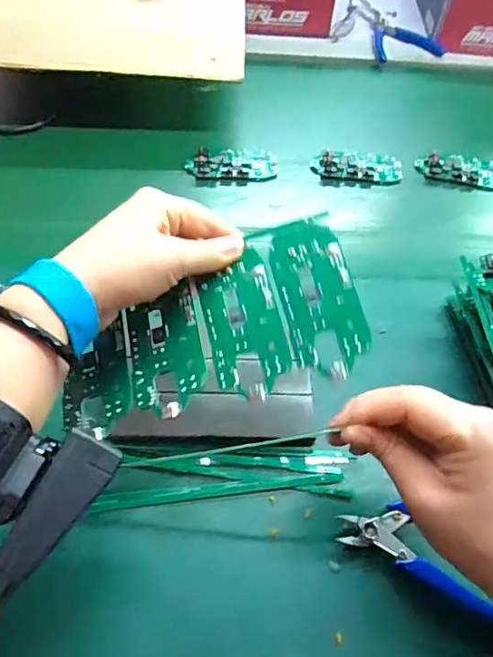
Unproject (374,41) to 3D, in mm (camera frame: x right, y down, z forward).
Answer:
(177, -397, 721)

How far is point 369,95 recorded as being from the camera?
0.75m

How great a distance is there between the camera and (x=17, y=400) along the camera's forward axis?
23.8 centimetres

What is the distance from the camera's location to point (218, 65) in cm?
54.4

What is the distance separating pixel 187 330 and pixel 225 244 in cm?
5.8

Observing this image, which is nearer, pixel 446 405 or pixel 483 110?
pixel 446 405

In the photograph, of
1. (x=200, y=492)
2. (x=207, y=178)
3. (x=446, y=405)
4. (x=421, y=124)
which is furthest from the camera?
(x=421, y=124)

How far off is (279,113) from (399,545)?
62.9 cm

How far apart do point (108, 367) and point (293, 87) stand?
1.935 ft

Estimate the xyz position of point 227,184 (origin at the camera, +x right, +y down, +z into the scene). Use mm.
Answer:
(-21, -154, 554)

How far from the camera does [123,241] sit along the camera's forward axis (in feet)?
0.92

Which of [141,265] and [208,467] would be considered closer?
[141,265]

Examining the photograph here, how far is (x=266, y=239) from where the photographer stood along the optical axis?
32.9cm

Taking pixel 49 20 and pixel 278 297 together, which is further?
pixel 49 20

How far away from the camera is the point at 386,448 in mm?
281

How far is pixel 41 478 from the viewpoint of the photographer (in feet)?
0.80

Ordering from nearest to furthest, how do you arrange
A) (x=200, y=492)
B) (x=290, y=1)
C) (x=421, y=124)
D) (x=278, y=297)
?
(x=278, y=297) < (x=200, y=492) < (x=290, y=1) < (x=421, y=124)

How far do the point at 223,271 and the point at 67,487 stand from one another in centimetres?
15.5

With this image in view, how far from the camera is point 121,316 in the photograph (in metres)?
0.33

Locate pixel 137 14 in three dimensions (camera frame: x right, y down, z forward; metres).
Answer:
(-0.118, -0.339, 0.559)

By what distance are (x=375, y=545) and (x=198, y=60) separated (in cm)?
48.9

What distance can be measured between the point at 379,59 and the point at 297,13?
0.13 meters

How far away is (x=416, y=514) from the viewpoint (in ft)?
0.89
